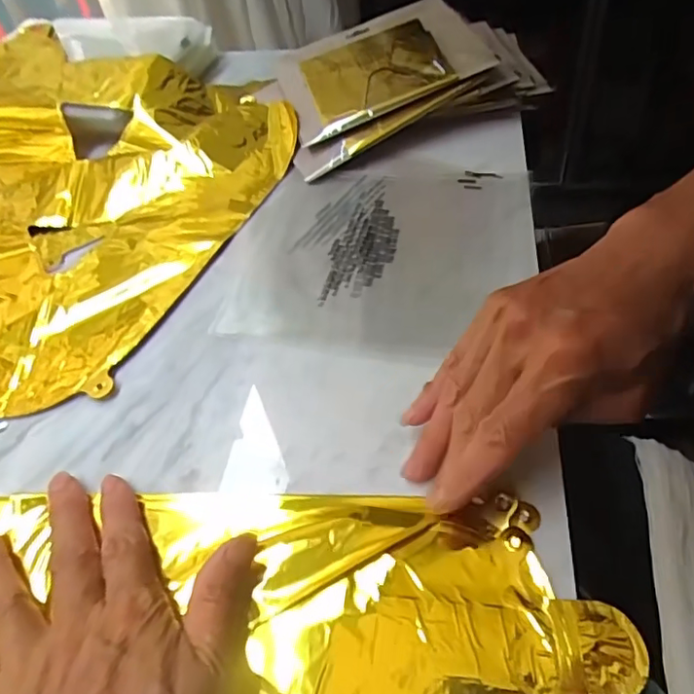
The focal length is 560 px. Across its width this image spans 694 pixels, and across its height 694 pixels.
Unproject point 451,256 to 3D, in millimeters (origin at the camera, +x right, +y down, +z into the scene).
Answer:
(81, -70, 426)

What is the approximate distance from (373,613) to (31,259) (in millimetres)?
387

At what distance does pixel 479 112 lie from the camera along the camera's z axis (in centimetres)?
52.3

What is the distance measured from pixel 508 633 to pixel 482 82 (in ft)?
1.467

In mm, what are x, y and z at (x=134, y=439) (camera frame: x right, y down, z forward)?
(-124, 54, 344)

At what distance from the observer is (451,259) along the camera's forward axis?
42.5cm

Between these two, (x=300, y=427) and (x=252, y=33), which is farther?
(x=252, y=33)

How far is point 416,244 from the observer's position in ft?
1.413

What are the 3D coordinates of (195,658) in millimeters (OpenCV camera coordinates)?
(-61, 125, 240)

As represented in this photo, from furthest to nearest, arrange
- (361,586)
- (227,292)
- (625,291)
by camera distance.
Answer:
1. (227,292)
2. (361,586)
3. (625,291)

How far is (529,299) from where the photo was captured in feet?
0.834

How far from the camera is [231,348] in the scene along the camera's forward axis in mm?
381

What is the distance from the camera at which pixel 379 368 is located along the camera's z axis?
0.353m

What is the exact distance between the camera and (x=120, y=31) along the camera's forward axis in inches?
28.23

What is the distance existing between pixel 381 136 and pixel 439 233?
0.439ft

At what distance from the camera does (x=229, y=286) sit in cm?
42.3

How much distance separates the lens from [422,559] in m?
0.275

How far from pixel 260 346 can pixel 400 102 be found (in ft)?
0.915

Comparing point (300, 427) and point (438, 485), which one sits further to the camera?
point (300, 427)

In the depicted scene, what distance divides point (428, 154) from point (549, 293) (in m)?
0.299

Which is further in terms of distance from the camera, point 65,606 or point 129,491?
point 129,491

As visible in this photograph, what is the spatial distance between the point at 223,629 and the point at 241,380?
14.9cm

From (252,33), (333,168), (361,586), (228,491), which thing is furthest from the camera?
(252,33)
